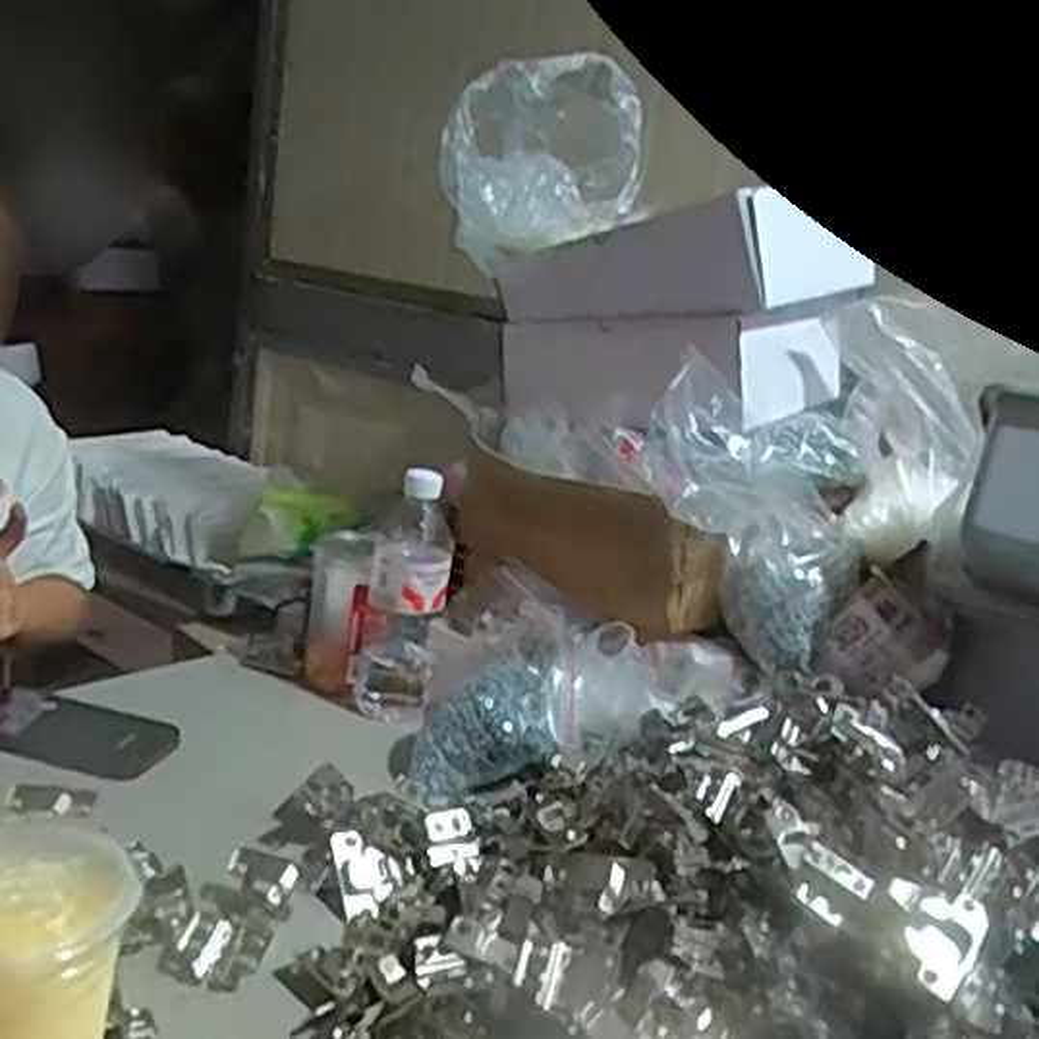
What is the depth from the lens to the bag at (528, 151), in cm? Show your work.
Opposite edges: (497, 63), (496, 278)
True span across the view ≈ 21.4 cm
Span in the image = √((497 − 496)² + (278 − 63)²) = 215 px
Focal length ≈ 1080 px
Distance from the camera = focal length × true span ÷ span in the image = 1080 × 21.4 ÷ 215 = 107.5 cm
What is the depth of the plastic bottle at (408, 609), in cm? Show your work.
Opposite edges: (429, 468), (383, 721)
True span across the view ≈ 23.1 cm
Span in the image = √((429 − 383)² + (721 − 468)²) = 257 px
Distance from the camera = focal length × true span ÷ span in the image = 1080 × 23.1 ÷ 257 = 97.1 cm
